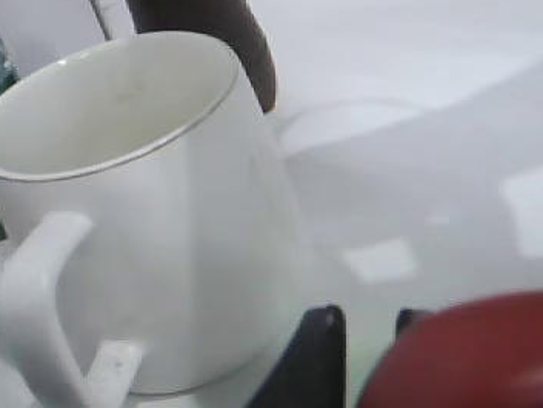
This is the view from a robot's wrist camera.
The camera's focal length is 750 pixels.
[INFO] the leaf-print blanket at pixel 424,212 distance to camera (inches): Leaf-print blanket not visible
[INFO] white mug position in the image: 143,210
